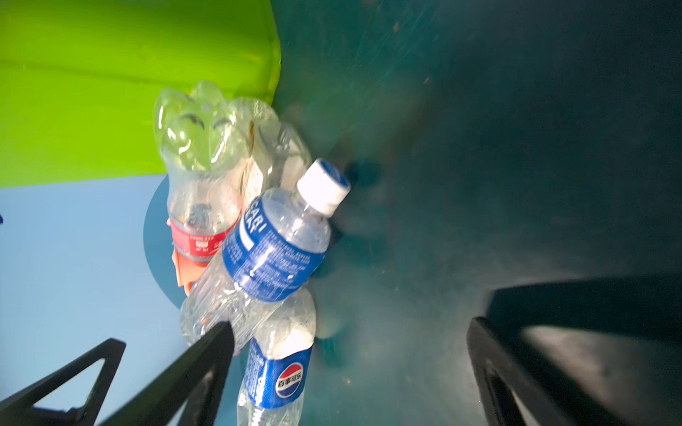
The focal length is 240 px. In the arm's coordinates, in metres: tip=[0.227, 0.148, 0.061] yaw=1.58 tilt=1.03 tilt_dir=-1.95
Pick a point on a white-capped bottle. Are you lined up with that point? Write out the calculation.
White-capped bottle: pixel (272, 251)
Where the gripper would land, going straight down: (420, 293)
Error right in the picture ≈ -0.065 m
Error up in the picture ≈ 0.013 m
Picture right, in the arm's axes = (cos(yaw), sin(yaw)) = (cos(1.58), sin(1.58)) = (-0.009, 1.000)
Picture up, in the arm's axes = (-sin(yaw), cos(yaw)) = (-1.000, -0.009)
Move = error right · picture right + error up · picture up = -0.065 · (-0.009, 1.000) + 0.013 · (-1.000, -0.009) = (-0.012, -0.065) m
Target = tip + move = (0.227, 0.148) + (-0.012, -0.065) = (0.215, 0.083) m
Distance to move = √((-0.012)² + (-0.065)²) = 0.066 m
Lined up (within 0.02 m)? 0.066 ≥ 0.02, so no
